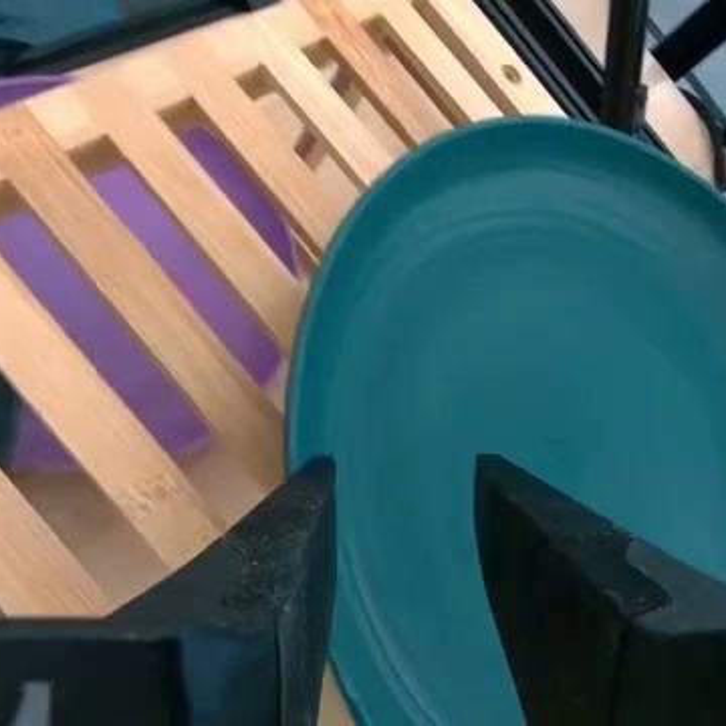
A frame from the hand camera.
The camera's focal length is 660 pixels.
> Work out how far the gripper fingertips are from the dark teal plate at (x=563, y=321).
approximately 9.8cm
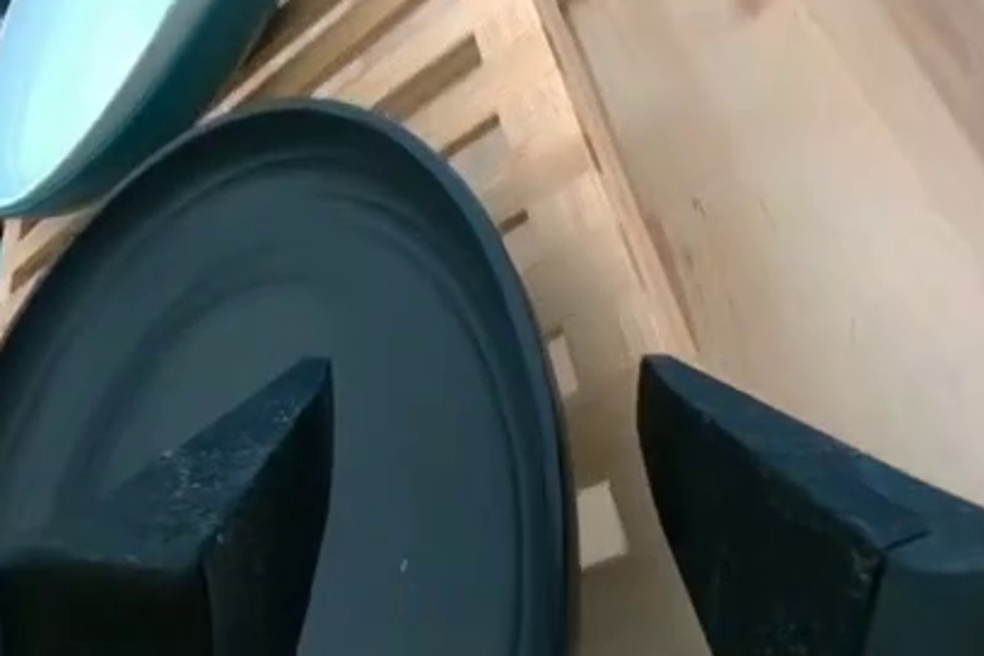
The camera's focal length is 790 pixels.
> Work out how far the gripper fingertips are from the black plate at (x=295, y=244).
approximately 8.6cm
